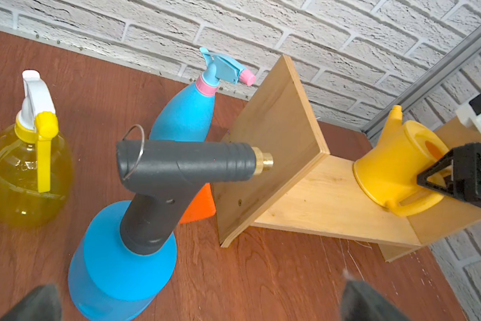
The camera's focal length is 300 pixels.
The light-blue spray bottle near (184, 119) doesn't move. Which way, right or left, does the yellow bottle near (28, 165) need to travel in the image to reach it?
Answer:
right
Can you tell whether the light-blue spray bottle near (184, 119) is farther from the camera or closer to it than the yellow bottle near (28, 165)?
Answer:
farther
